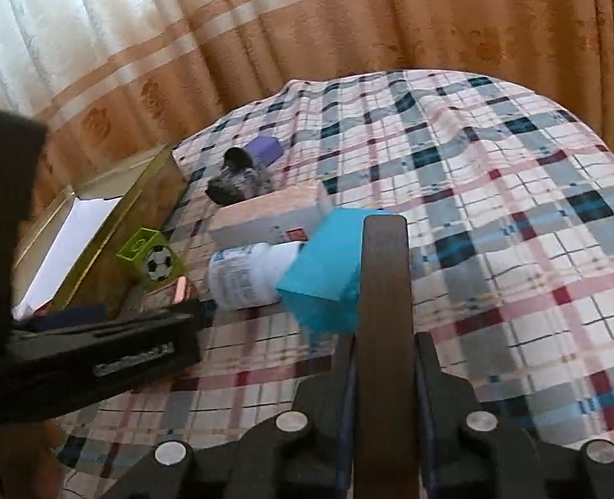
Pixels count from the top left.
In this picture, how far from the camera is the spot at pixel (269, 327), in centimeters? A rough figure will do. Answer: 23 cm.
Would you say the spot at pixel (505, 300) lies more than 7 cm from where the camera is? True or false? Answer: True.
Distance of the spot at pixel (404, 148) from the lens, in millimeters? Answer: 310 mm.
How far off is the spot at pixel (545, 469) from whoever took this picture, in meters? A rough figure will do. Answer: 0.06 m.
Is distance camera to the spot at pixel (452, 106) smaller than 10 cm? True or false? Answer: False.
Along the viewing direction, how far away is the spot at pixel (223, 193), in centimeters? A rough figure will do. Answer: 33 cm.
